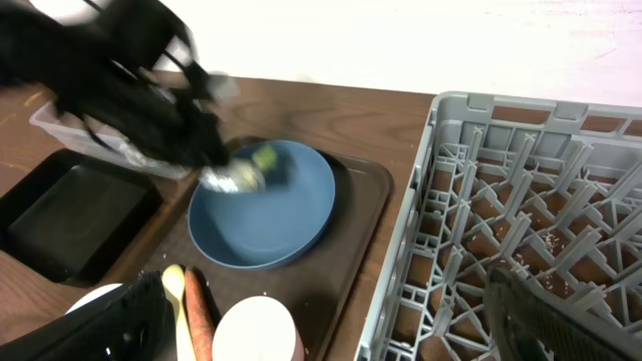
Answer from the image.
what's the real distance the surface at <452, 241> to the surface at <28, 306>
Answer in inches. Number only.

22.9

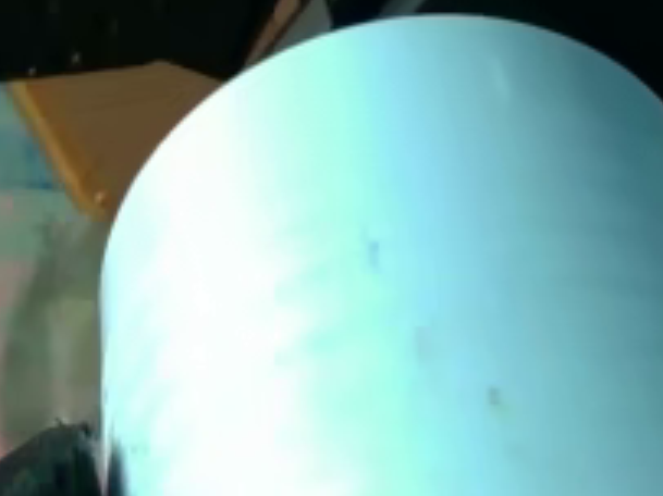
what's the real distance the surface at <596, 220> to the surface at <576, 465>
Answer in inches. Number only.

1.0

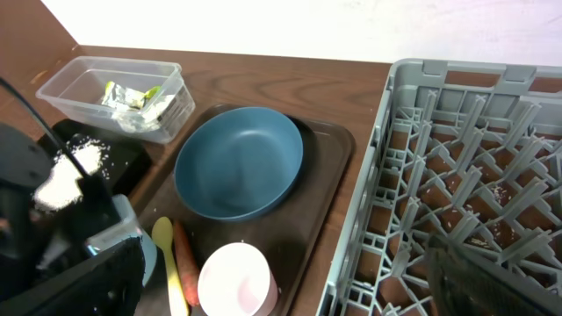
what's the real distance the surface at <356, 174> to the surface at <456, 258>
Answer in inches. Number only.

13.9

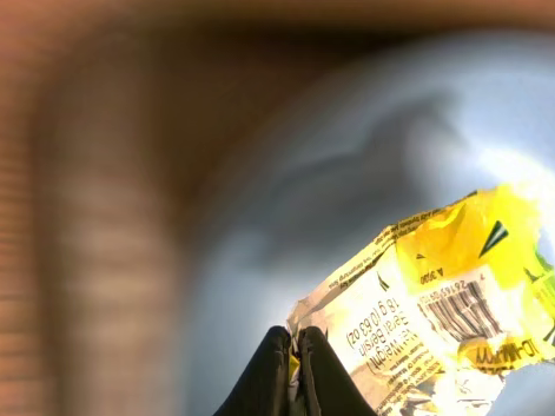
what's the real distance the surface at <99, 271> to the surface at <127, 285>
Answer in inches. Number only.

0.4

